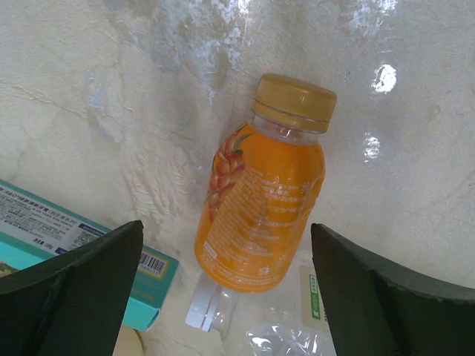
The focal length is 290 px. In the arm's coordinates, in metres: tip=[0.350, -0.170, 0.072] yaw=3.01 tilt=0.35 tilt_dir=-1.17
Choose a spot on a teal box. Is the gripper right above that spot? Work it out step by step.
Teal box: pixel (67, 226)
Where the gripper would land: (227, 223)
Gap right in the picture ≈ -0.137 m
Gap up in the picture ≈ -0.050 m
Picture right, in the arm's axes = (cos(yaw), sin(yaw)) = (cos(3.01), sin(3.01)) = (-0.991, 0.131)
Picture up, in the arm's axes = (-sin(yaw), cos(yaw)) = (-0.131, -0.991)
Move = gap right × picture right + gap up × picture up = -0.137 × (-0.991, 0.131) + (-0.050) × (-0.131, -0.991) = (0.142, 0.032) m
Target = tip + move = (0.350, -0.170) + (0.142, 0.032) = (0.492, -0.138) m
Distance to move = √(0.142² + 0.032²) = 0.146 m
Lined up (within 0.02 m)? 0.146 ≥ 0.02, so no
